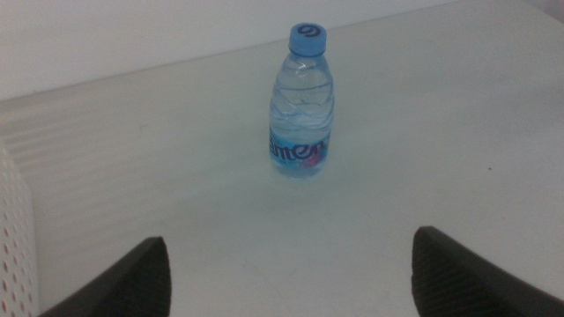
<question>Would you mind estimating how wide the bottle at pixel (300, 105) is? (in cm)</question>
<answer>6.2 centimetres</answer>
